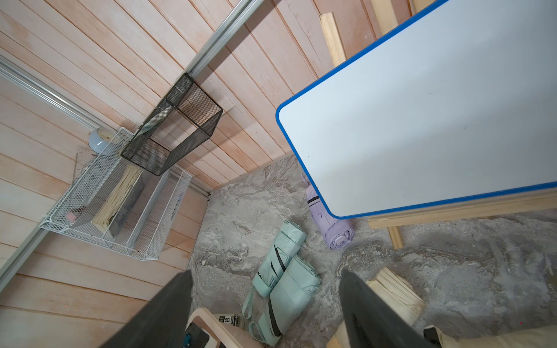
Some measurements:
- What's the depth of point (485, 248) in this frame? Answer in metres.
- Roughly 0.27 m from the viewpoint.
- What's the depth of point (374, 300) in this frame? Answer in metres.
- Roughly 0.07 m from the viewpoint.
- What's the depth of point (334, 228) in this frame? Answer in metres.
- Roughly 0.39 m from the viewpoint.
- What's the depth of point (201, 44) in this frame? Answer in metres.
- Roughly 0.50 m from the viewpoint.
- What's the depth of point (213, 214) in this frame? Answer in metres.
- Roughly 0.85 m from the viewpoint.
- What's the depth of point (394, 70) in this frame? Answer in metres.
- Roughly 0.21 m from the viewpoint.
